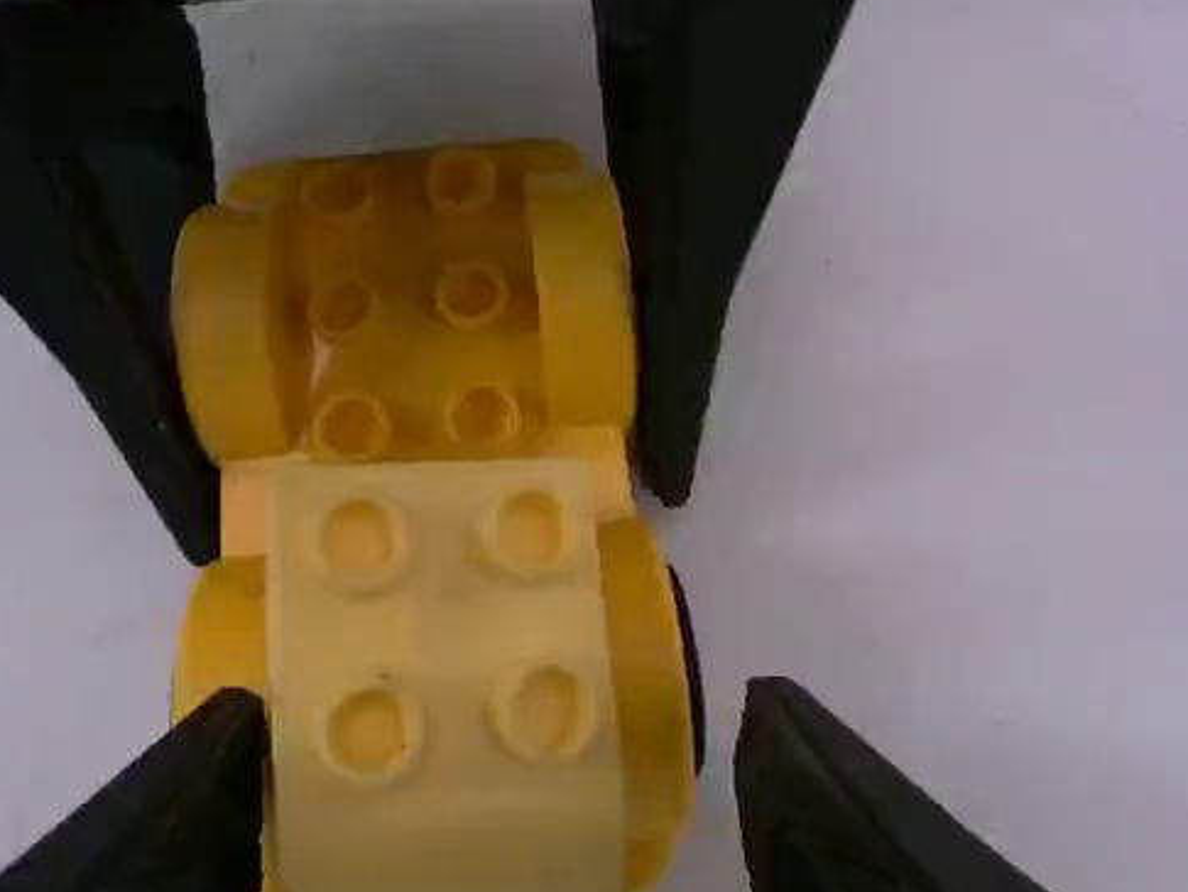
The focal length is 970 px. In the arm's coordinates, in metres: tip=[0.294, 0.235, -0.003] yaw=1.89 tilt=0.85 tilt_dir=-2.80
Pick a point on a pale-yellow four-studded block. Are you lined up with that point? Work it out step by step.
Pale-yellow four-studded block: pixel (439, 841)
Where the gripper would land if lowered straight down: (509, 736)
Gap right in the image ≈ -0.006 m
Gap up in the image ≈ -0.010 m
Image right, in the arm's axes = (cos(yaw), sin(yaw)) = (cos(1.89), sin(1.89)) = (-0.314, 0.949)
Image up, in the arm's axes = (-sin(yaw), cos(yaw)) = (-0.949, -0.314)
Move = gap right × image right + gap up × image up = -0.006 × (-0.314, 0.949) + (-0.010) × (-0.949, -0.314) = (0.011, -0.003) m
New position = tip + move = (0.294, 0.235) + (0.011, -0.003) = (0.305, 0.232) m
Distance to move = √(0.011² + (-0.003)²) = 0.011 m
Lined up (within 0.02 m)? 0.011 < 0.02, so yes
